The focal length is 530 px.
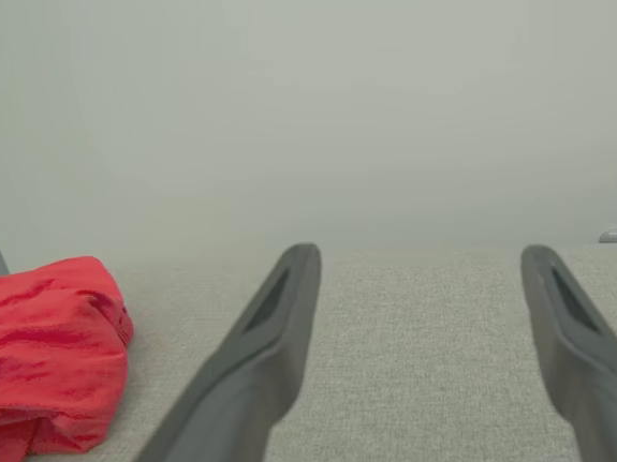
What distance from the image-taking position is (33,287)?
0.353m

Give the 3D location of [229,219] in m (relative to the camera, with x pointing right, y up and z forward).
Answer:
(-0.110, 0.018, 0.827)

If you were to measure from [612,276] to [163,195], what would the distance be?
0.645 meters

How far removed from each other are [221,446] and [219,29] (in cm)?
70.3

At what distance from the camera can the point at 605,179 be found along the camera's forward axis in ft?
2.140

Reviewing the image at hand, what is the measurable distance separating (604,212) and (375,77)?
37.1 cm

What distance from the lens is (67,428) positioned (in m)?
0.289

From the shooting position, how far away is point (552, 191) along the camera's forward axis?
680 millimetres

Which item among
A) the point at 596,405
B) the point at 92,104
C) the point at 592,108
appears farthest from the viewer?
the point at 92,104

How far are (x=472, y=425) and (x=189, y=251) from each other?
660 millimetres

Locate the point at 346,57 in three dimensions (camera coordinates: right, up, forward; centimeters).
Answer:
(4.9, 22.2, 67.8)

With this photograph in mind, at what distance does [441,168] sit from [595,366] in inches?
26.14

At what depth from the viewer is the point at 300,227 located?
2.633ft

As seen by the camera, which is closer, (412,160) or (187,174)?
(412,160)

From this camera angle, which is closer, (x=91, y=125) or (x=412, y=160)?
(x=412, y=160)

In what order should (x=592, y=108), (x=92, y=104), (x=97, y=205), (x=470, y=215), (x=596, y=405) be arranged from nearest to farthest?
(x=596, y=405) < (x=592, y=108) < (x=470, y=215) < (x=92, y=104) < (x=97, y=205)

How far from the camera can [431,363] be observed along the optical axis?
1.000 feet

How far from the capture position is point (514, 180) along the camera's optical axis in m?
0.687

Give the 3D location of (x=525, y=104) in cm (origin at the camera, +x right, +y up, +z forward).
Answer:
(27.9, 16.6, 64.1)

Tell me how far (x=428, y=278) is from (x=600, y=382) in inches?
13.57

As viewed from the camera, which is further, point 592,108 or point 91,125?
point 91,125

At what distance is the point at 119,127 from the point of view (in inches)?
31.59

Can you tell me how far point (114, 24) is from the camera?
73.9 cm
